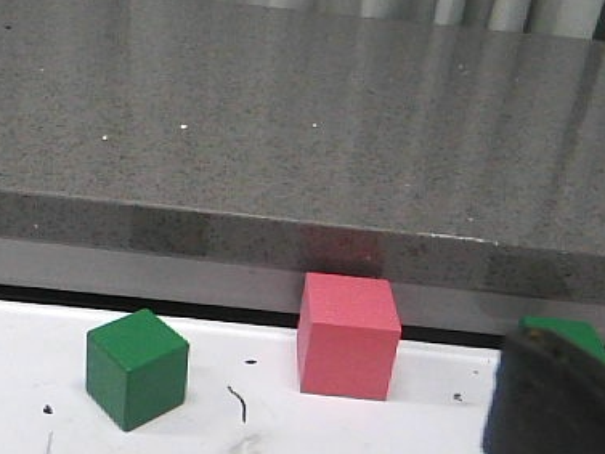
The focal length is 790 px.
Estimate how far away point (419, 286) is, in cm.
58.4
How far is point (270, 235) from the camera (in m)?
0.571
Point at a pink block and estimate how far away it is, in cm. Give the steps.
Location: (349, 324)
Endpoints: (342, 394), (354, 278)
Apparent span = √((354 − 342)² + (394 − 278)²) = 117 px
Physical span ≈ 8.0 cm
Distance from the camera = focal length × physical span / apparent span = 790 × 8.0 / 117 = 54.0 cm
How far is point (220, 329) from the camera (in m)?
0.595
